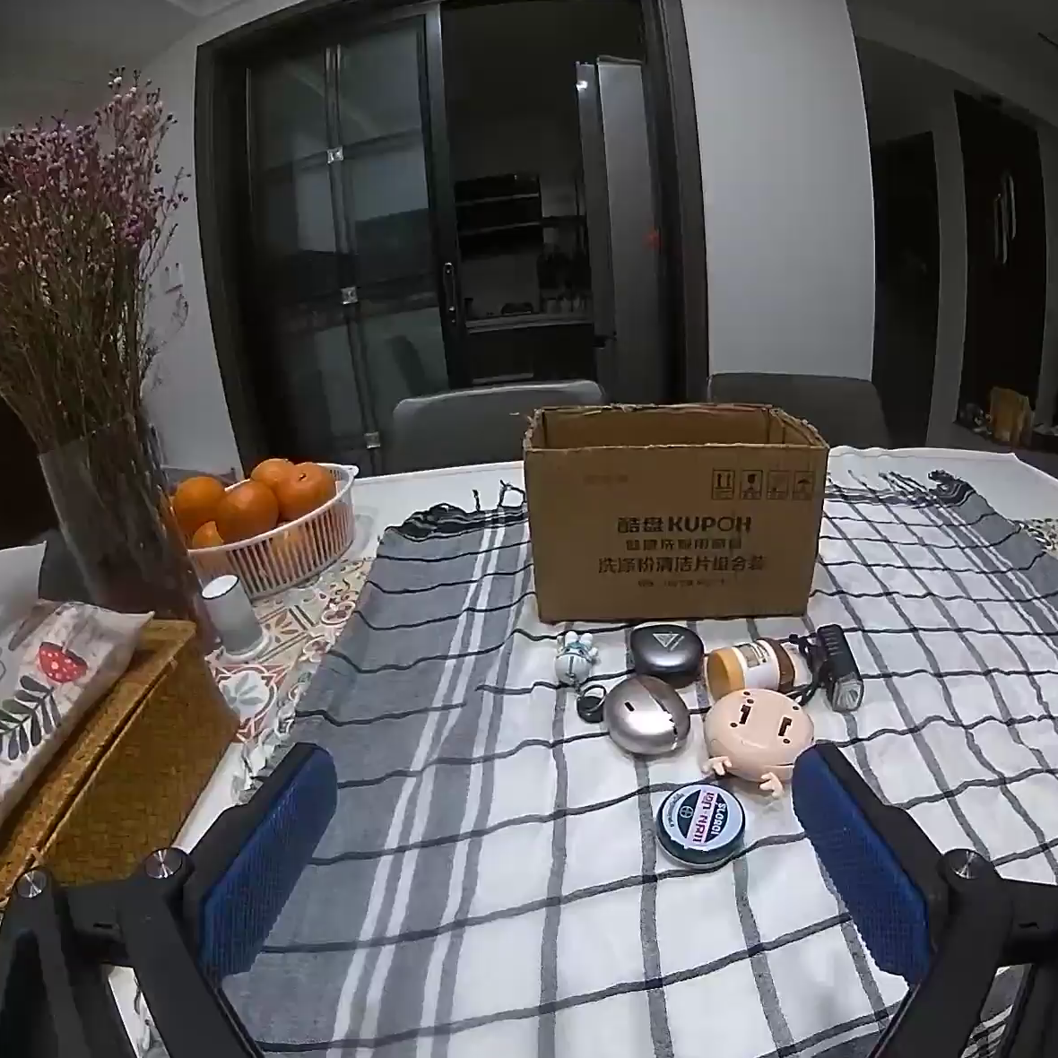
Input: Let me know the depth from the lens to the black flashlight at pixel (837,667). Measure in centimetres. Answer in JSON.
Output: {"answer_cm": 34.8}
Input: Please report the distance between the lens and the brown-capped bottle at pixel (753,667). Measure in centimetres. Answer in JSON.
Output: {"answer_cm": 34.4}
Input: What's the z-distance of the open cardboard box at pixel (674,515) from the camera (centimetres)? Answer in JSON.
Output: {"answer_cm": 40.0}
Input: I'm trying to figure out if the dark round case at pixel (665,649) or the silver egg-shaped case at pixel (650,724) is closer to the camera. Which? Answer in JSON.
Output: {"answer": "silver egg-shaped case"}
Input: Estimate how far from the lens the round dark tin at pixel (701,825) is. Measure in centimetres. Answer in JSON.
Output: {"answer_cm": 26.5}
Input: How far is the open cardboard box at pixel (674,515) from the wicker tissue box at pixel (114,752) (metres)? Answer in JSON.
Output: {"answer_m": 0.413}
